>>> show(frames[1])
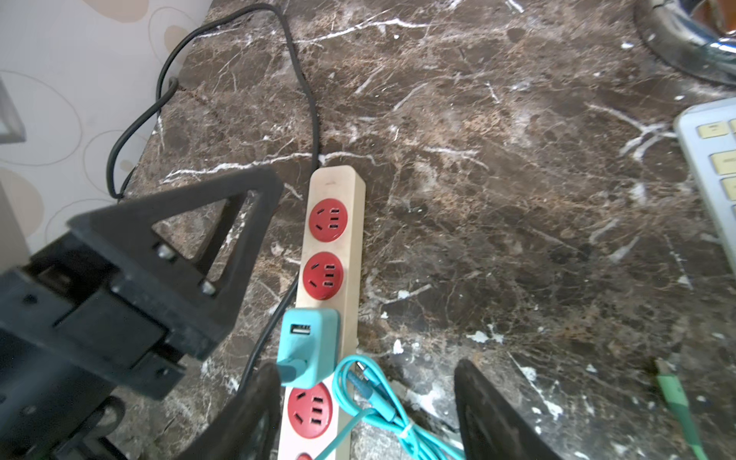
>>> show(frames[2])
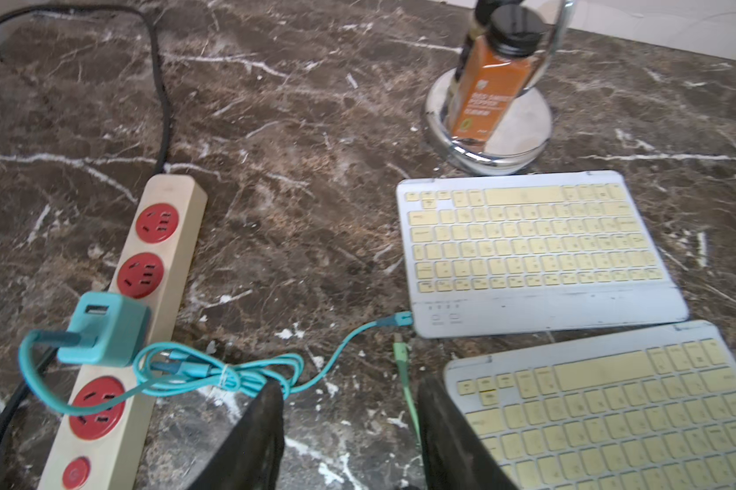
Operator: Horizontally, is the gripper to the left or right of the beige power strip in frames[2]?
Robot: right
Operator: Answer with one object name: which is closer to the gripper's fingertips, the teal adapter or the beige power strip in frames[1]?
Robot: teal adapter
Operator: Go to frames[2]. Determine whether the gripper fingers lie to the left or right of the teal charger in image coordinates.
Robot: right
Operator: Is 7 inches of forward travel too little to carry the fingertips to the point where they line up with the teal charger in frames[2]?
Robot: no
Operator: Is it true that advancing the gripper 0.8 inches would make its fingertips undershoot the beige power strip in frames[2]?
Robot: yes
